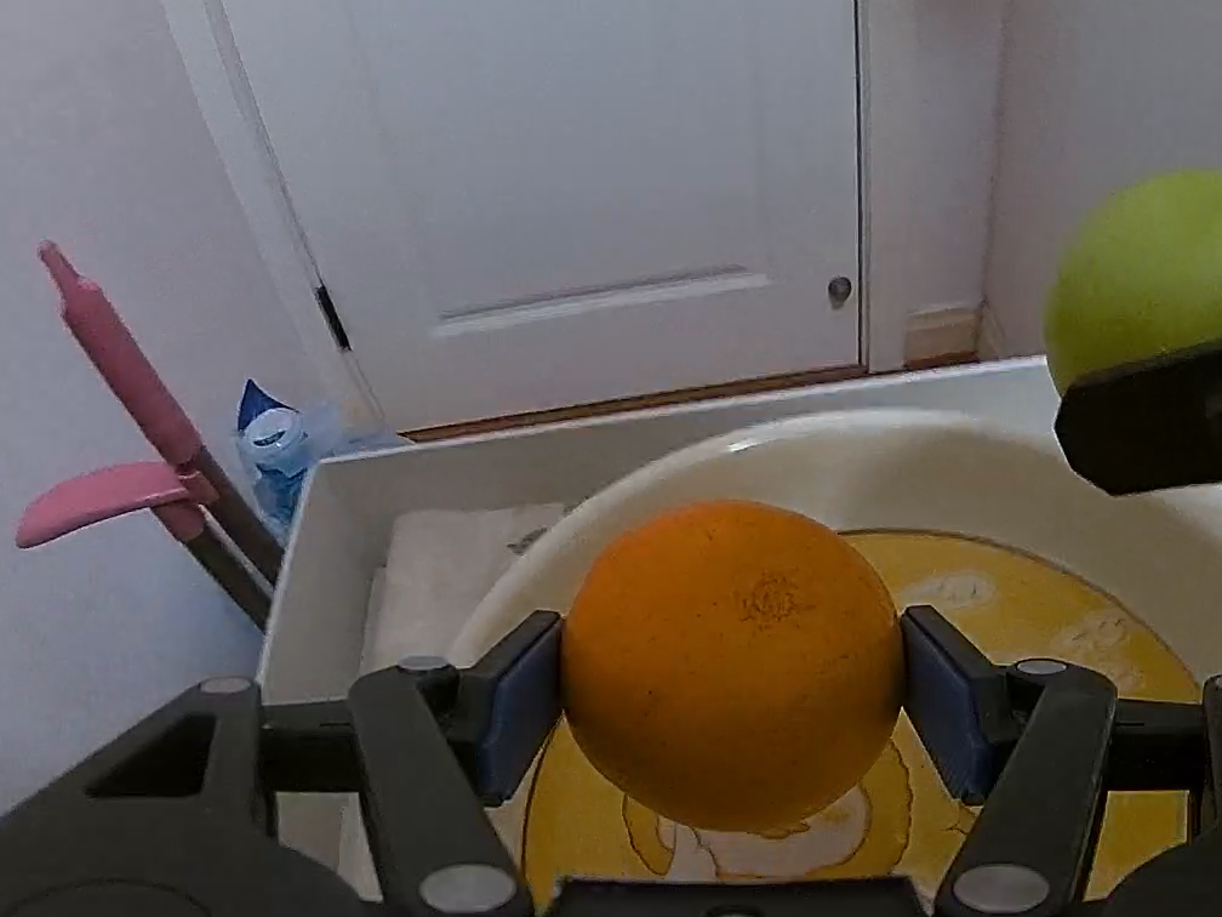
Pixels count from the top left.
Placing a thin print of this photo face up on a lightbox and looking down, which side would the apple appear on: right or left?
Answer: right
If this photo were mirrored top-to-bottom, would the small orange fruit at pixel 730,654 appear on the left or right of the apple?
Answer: left
